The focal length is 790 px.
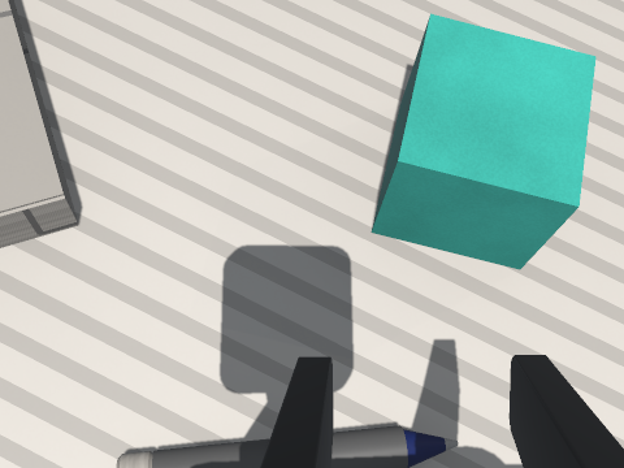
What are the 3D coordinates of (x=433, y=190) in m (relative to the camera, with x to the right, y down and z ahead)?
(0.033, -0.012, 0.215)

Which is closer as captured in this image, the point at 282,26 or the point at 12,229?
the point at 12,229

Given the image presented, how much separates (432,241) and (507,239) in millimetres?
25

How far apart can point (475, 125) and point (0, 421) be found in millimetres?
153

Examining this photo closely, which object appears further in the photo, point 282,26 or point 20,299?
point 282,26

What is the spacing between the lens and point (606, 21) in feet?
0.95

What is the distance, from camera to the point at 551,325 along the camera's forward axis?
0.799ft

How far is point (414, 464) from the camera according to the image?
0.712 feet

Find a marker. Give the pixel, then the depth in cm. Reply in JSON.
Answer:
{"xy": [345, 453], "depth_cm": 21.2}

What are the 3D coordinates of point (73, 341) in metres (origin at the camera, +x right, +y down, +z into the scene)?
(-0.069, 0.031, 0.231)

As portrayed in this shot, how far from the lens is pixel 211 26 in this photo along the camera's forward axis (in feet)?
0.91

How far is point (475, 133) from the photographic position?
210 mm

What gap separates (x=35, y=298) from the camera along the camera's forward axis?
0.23 metres

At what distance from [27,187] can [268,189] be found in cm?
7.2

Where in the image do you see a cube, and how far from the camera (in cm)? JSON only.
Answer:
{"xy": [486, 144], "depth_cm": 20.9}

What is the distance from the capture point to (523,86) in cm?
21.7

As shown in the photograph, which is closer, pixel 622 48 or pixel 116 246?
pixel 116 246

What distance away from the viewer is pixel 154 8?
0.28 meters

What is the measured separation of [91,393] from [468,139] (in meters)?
0.13
